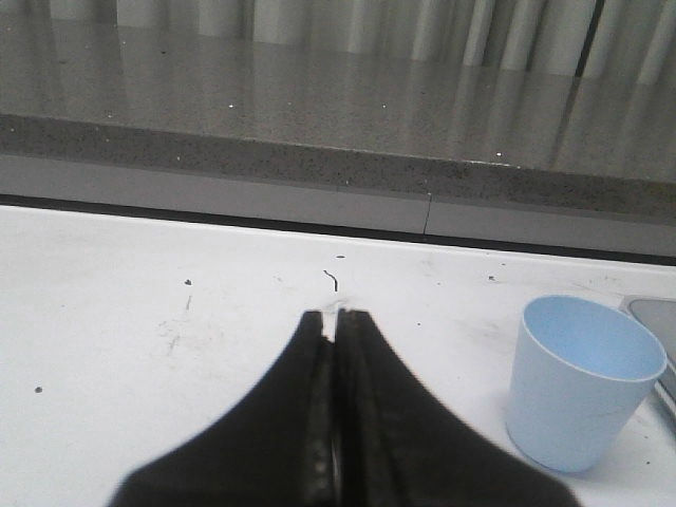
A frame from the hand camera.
Okay, and how long is the cup seen at x=576, y=409 (centimeters)?
It's about 10.3 centimetres long.

